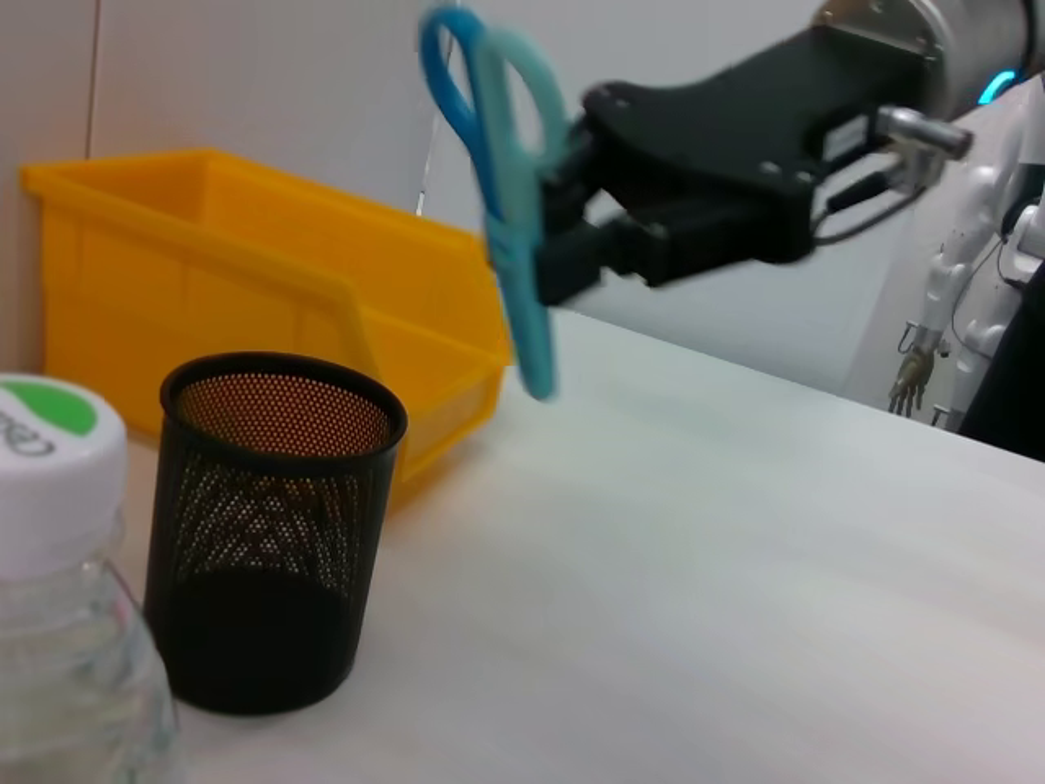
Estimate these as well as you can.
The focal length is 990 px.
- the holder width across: 7.5 cm
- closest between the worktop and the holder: The holder
